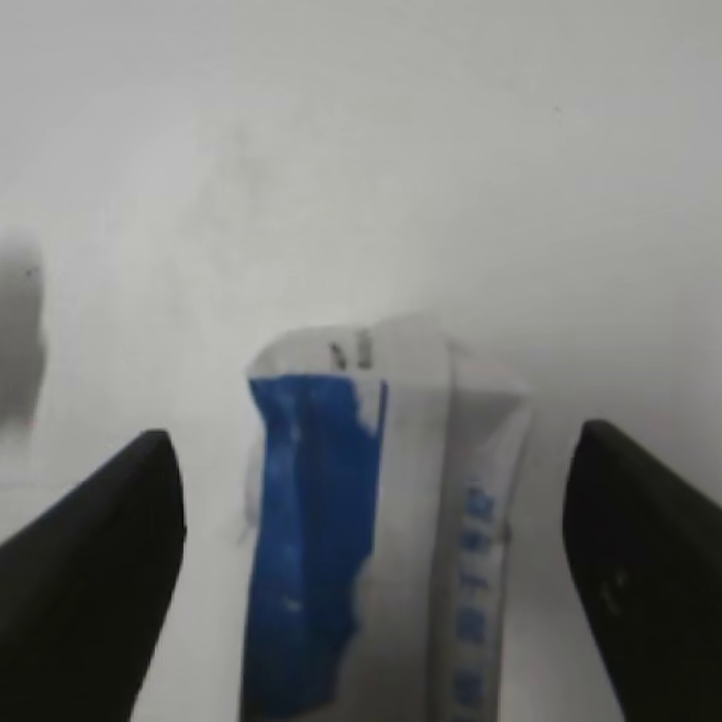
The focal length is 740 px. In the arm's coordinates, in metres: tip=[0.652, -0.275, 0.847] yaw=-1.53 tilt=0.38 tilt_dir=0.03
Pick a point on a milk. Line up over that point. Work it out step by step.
Milk: at (376, 513)
Going straight down, the gripper lands at: (379, 488)
Gap right in the picture ≈ -0.001 m
Gap up in the picture ≈ 0.008 m (measured in the arm's xy plane; from this camera angle, the point appears below the landing spot)
Picture right, in the arm's axes = (cos(yaw), sin(yaw)) = (cos(-1.53), sin(-1.53)) = (0.041, -0.999)
Picture up, in the arm's axes = (-sin(yaw), cos(yaw)) = (0.999, 0.041)
Move = gap right × picture right + gap up × picture up = -0.001 × (0.041, -0.999) + 0.008 × (0.999, 0.041) = (0.008, 0.001) m
Target = tip + move = (0.652, -0.275) + (0.008, 0.001) = (0.660, -0.274) m
Length of the move = √(0.008² + 0.001²) = 0.008 m
Lined up before the move (within 0.02 m)? 0.008 < 0.02, so yes
